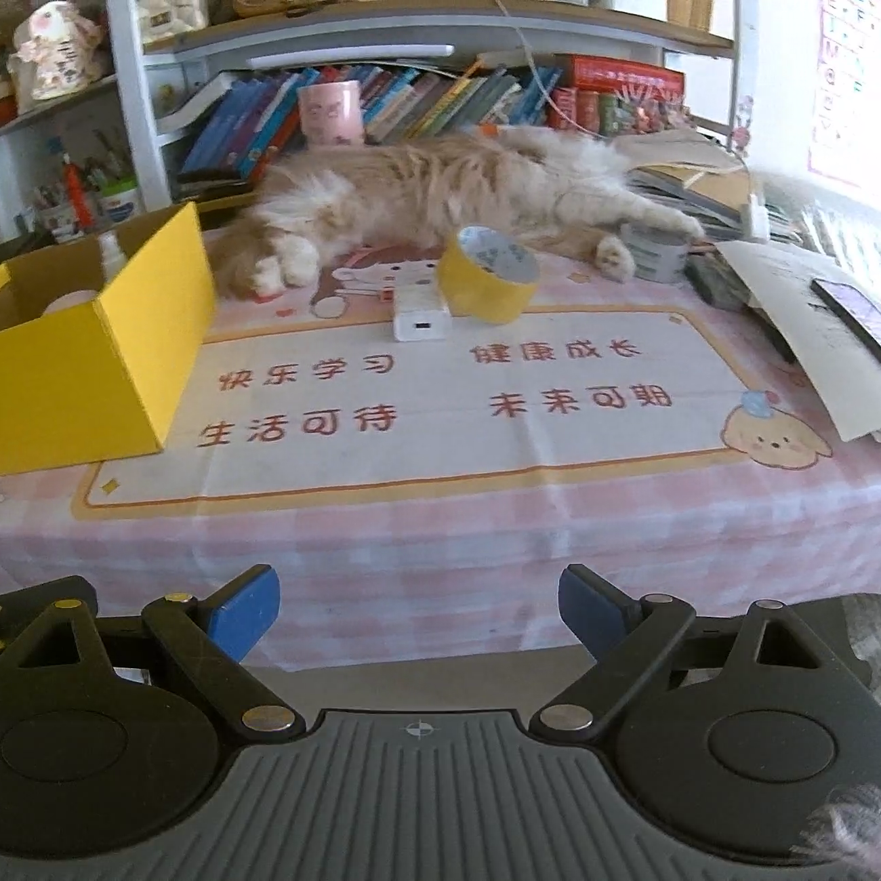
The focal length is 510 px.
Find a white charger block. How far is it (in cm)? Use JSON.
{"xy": [421, 313], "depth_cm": 37.8}
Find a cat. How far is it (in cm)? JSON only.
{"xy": [545, 188], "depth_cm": 50.6}
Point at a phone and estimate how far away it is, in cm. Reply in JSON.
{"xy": [832, 292], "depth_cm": 34.7}
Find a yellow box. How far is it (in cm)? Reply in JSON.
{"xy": [7, 387], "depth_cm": 24.8}
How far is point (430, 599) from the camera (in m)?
0.29
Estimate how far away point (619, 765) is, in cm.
4.6
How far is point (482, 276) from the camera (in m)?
0.37
